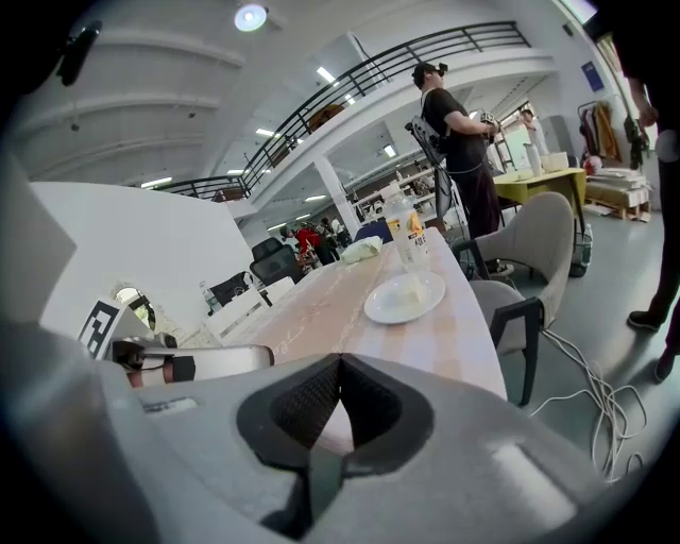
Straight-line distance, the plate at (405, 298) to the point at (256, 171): 475.3 cm.
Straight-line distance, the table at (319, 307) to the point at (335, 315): 8.5 cm.
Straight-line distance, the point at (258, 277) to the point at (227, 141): 387.7 cm.
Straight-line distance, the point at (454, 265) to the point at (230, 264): 207.0 cm.
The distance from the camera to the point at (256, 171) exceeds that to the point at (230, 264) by 181.8 cm.
